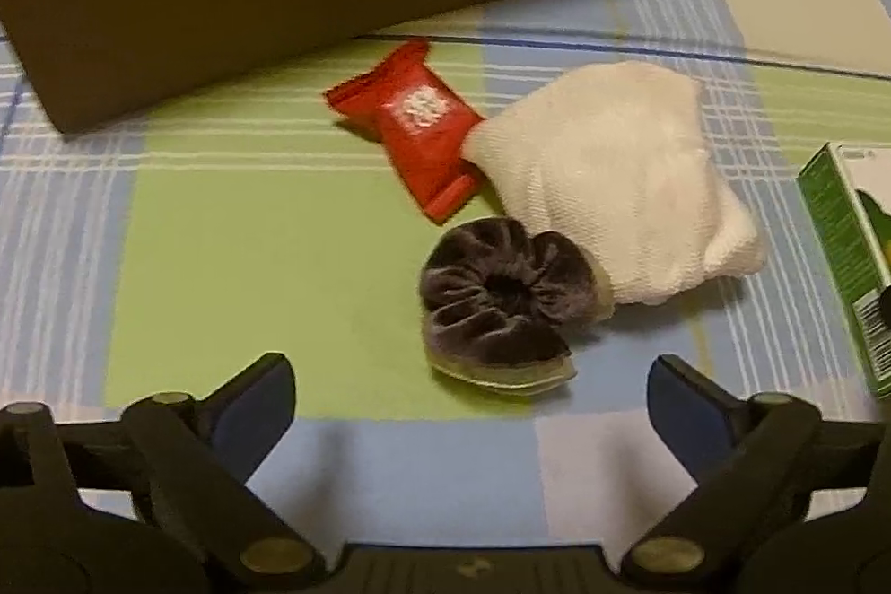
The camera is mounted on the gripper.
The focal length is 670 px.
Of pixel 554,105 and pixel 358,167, pixel 358,167 is lower.
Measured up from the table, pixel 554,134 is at 2 inches.
